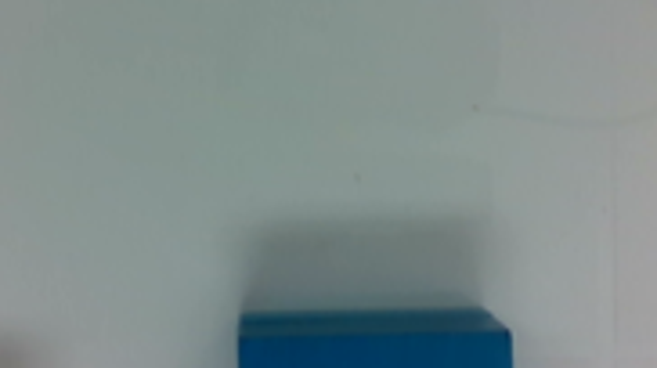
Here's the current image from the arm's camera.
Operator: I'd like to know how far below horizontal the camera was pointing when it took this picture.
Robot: 82°
